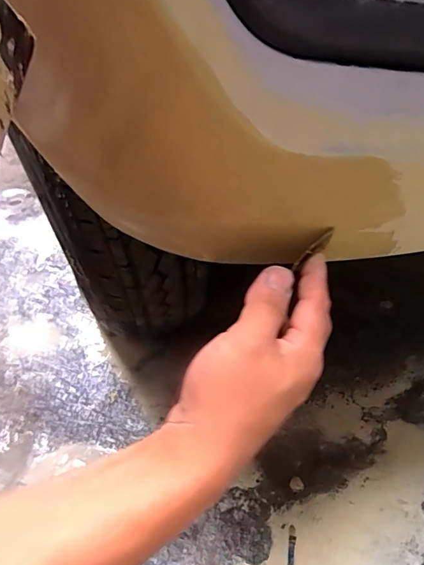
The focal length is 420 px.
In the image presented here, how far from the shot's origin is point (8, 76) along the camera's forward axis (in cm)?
19.7

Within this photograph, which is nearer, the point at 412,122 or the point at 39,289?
the point at 412,122

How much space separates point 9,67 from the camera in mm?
195

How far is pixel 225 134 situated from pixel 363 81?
0.246 ft

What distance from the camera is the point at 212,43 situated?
0.731ft

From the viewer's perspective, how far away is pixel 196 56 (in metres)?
0.22

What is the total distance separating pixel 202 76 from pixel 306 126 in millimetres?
55

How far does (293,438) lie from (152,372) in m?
0.27

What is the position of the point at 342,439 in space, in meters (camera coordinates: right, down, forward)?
(0.185, 0.224, 0.542)

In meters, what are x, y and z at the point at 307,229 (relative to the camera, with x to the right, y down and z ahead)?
(0.062, -0.029, 0.270)

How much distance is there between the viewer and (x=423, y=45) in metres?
0.23

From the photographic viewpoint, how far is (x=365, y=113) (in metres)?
0.23

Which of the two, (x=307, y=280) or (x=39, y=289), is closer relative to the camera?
(x=307, y=280)

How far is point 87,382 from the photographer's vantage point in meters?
0.72

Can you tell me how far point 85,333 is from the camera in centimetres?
84.8

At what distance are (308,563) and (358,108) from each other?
0.44 meters

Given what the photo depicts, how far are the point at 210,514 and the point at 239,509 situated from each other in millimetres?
36

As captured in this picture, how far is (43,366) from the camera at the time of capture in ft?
2.54

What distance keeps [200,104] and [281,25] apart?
0.170ft

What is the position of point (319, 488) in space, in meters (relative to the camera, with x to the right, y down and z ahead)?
(0.138, 0.264, 0.484)
